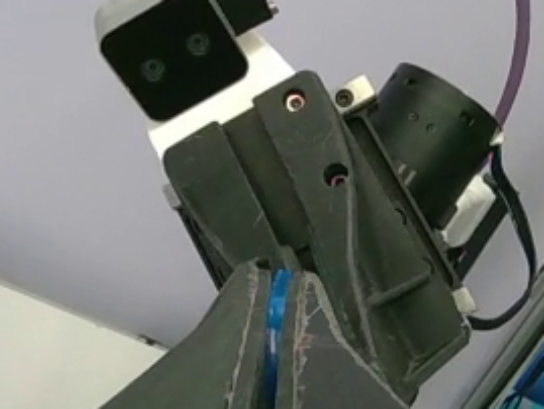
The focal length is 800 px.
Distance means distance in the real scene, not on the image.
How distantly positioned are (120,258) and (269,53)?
2.139ft

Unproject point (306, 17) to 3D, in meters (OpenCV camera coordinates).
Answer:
(0.033, -0.176, 0.745)

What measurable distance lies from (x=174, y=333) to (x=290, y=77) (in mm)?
727

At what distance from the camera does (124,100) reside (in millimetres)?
816

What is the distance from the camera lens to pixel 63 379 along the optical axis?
2.679 ft

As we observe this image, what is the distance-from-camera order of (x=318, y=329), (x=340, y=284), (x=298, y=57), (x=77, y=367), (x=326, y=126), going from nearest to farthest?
(x=318, y=329) → (x=340, y=284) → (x=326, y=126) → (x=298, y=57) → (x=77, y=367)

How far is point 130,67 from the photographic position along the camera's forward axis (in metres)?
0.278

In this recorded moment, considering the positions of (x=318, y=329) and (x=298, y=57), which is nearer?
(x=318, y=329)

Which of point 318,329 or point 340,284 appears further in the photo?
point 340,284

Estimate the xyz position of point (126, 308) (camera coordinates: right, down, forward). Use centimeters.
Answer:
(-16.9, 12.1, 94.2)

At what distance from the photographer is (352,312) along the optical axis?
7.54 inches

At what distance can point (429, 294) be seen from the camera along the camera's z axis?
24.6cm

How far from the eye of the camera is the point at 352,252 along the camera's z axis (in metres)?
0.210

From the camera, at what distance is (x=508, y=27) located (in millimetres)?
718

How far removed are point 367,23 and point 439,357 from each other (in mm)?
559

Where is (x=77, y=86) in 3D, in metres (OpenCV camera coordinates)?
(-0.197, -0.121, 0.817)

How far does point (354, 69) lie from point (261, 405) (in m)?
0.696

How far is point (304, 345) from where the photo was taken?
10.3 cm

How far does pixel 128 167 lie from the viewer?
852 millimetres

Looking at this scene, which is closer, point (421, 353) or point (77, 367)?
point (421, 353)

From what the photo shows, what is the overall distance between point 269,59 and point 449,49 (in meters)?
0.488

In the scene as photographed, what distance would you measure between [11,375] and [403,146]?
59.3cm

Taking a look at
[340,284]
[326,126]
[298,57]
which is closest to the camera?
[340,284]
